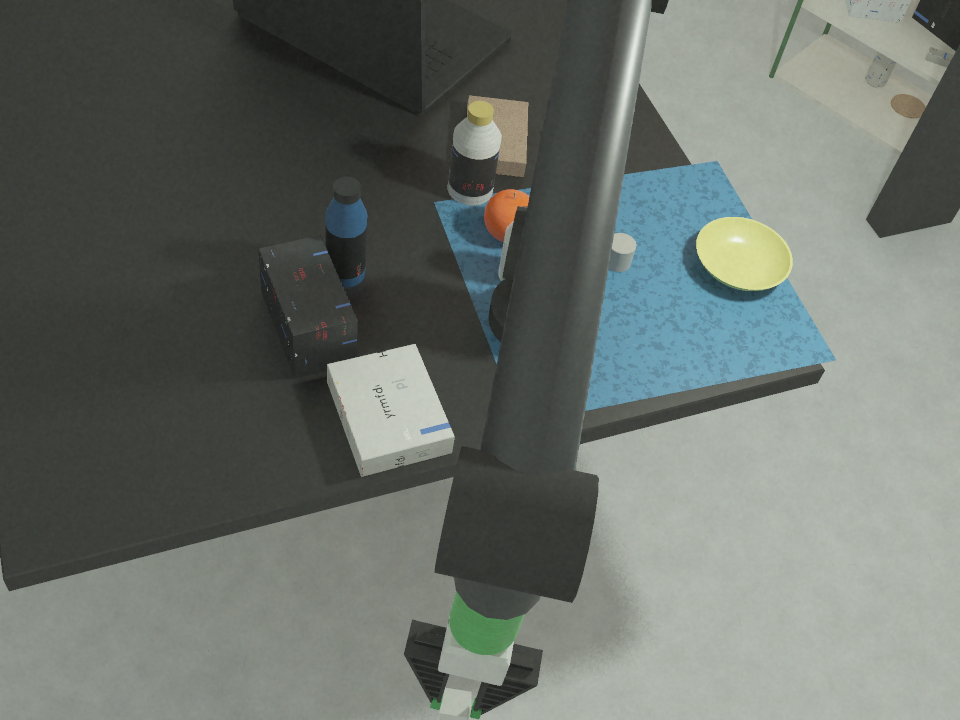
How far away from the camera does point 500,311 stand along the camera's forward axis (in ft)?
4.240

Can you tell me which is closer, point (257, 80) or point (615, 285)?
point (615, 285)

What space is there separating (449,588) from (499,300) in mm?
753

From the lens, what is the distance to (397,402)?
1205 mm

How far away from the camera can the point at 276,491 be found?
45.79 inches

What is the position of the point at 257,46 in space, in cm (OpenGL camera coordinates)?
(-30.8, 43.4, -157.9)

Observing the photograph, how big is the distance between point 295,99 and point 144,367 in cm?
47.1

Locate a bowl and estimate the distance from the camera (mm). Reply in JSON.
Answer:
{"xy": [744, 253], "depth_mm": 1432}

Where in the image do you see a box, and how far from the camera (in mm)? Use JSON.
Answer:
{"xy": [307, 305], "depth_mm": 1215}

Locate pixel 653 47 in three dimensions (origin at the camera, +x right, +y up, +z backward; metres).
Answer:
(0.433, 0.780, -2.843)

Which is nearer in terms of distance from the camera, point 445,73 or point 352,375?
point 352,375

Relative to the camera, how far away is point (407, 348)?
4.099ft

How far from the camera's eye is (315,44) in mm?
1551

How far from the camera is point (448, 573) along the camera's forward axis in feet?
2.278

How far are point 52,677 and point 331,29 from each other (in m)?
1.057

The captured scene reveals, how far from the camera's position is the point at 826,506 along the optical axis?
2079mm

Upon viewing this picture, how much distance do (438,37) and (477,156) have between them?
1.073 ft

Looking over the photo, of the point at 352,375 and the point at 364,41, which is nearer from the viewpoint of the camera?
the point at 352,375

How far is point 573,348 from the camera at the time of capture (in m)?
0.719
